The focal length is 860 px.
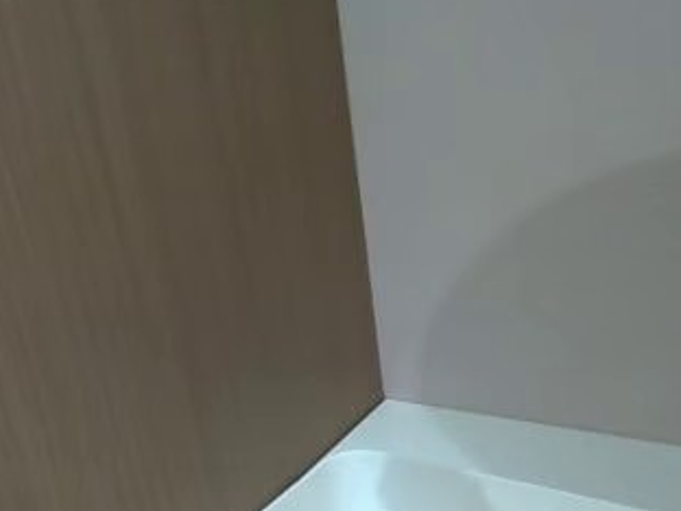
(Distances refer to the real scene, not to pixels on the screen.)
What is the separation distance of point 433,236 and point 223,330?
0.831 ft

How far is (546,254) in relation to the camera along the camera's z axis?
813 mm

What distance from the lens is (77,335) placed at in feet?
1.94

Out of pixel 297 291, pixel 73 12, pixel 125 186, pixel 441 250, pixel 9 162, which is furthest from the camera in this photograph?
pixel 441 250

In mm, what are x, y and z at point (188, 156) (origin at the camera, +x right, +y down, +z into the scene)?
(-119, -76, 675)

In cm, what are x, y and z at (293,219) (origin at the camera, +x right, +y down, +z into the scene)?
(-4.4, -3.2, 79.7)

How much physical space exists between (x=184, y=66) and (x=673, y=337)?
0.49 m

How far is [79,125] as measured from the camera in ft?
1.91

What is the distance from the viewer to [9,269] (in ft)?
1.78

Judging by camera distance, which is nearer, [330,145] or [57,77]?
[57,77]

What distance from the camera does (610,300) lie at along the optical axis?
0.80 m

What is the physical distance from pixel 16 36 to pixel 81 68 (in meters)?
0.05

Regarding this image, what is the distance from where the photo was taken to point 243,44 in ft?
2.36

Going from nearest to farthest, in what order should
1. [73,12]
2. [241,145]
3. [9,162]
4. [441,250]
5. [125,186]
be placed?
1. [9,162]
2. [73,12]
3. [125,186]
4. [241,145]
5. [441,250]

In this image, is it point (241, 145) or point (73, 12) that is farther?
point (241, 145)

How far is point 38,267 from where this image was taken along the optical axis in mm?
561

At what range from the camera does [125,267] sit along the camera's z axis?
62.5 centimetres

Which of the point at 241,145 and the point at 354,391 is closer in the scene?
the point at 241,145

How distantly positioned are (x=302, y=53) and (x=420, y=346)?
330 mm

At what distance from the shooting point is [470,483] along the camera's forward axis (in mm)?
605

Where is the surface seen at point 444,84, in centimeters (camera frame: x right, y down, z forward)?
(9.4, -15.5, 80.5)

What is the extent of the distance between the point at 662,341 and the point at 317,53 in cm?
41.3

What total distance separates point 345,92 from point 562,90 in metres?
0.21
